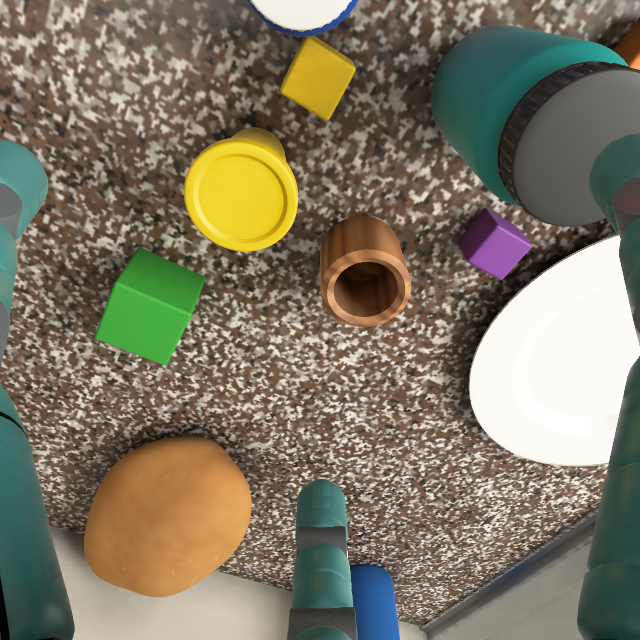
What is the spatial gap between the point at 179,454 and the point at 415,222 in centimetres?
27.1

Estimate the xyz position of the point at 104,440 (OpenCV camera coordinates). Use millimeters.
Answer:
(-200, 112, 447)

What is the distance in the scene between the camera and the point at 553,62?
178mm

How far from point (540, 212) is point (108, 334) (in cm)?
26.4

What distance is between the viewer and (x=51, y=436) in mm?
444

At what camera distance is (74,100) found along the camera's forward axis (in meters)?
0.28

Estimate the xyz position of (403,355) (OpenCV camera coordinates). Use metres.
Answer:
(0.068, 0.029, 0.391)

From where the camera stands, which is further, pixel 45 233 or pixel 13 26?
pixel 45 233

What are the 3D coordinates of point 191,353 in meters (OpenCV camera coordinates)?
(-0.104, 0.027, 0.389)

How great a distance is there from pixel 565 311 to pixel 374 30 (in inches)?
9.37

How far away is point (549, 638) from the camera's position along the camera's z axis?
0.68 m

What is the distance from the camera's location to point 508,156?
0.18 metres

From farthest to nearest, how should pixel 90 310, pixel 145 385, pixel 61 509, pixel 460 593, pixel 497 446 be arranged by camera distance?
pixel 460 593
pixel 61 509
pixel 497 446
pixel 145 385
pixel 90 310

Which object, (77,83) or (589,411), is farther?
(589,411)

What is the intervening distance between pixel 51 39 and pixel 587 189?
0.28 meters

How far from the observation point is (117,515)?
0.42m

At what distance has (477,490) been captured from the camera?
0.49 m

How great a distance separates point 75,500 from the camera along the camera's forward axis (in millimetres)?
499

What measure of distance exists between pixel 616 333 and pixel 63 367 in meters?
0.44

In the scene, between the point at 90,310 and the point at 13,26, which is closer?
the point at 13,26

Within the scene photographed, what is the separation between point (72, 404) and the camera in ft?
1.38

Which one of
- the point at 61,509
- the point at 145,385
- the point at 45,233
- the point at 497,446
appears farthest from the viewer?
the point at 61,509

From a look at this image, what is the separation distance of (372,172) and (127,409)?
29.2 cm
